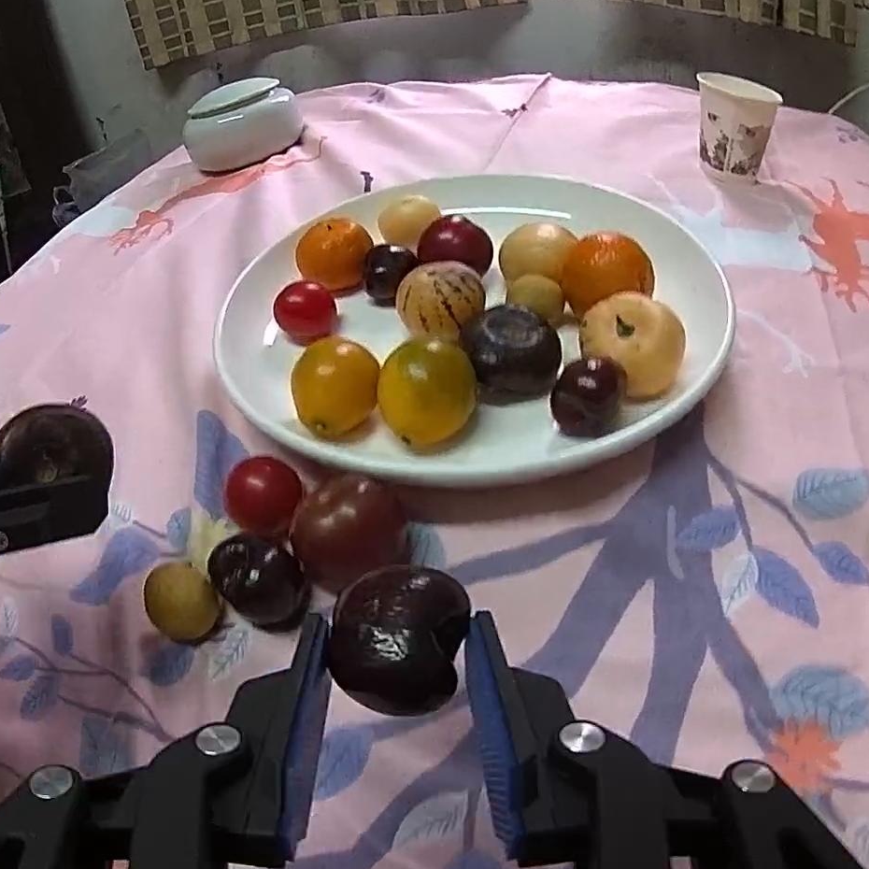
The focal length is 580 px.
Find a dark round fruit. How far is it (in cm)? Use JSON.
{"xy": [400, 623], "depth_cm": 11.2}
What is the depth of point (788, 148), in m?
0.391
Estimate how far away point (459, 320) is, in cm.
25.0
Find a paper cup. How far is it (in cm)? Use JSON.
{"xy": [737, 113], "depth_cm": 31.1}
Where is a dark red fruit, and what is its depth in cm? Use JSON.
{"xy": [452, 239], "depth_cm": 27.6}
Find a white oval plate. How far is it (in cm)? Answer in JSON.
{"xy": [509, 442], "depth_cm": 22.7}
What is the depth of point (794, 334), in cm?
24.1
